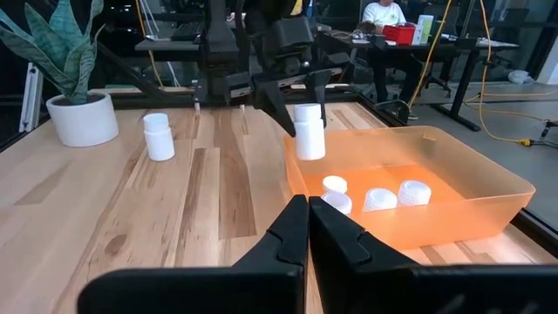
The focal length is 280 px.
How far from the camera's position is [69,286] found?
0.860ft

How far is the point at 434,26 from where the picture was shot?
247.4 centimetres

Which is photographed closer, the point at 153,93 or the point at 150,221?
the point at 150,221

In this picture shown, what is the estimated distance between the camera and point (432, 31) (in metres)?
2.482

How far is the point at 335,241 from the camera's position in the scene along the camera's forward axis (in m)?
0.069

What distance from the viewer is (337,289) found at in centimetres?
6.8

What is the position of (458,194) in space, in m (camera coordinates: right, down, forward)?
(0.252, 0.053, 0.406)

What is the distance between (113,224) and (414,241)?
34.9 cm

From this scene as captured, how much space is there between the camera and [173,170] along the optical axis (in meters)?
0.444

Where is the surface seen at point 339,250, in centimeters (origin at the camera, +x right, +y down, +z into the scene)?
(1.3, 2.1, 6.5)

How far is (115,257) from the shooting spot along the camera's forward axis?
0.293 meters

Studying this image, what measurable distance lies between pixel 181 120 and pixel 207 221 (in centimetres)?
33.6

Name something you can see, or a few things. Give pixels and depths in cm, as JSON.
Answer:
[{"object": "cap", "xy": [304, 111], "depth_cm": 36.0}]

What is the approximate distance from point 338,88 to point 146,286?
80.8 centimetres

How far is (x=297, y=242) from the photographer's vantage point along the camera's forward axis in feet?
0.224

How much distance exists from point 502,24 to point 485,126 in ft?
6.271

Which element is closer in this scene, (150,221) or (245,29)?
(150,221)

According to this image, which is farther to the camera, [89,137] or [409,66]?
[409,66]
